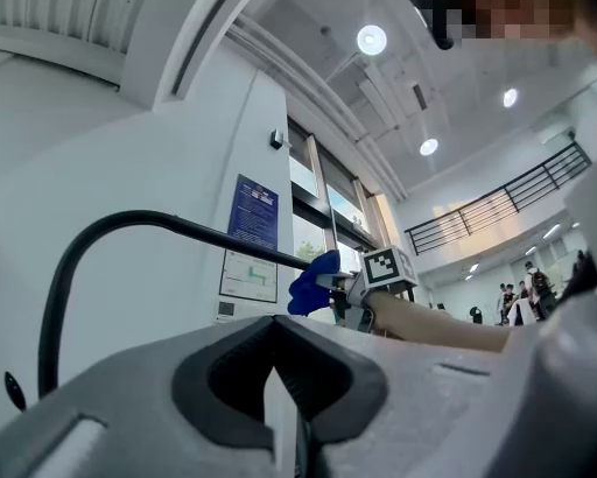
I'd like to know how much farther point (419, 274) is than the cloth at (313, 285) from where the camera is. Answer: 432.3 centimeters
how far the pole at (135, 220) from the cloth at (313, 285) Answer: 35.6 centimeters
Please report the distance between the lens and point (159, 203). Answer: 57.8 centimeters
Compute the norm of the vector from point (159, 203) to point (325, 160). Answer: 343.5 centimeters
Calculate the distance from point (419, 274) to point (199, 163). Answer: 583.2 centimeters
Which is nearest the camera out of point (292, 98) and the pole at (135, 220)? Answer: the pole at (135, 220)
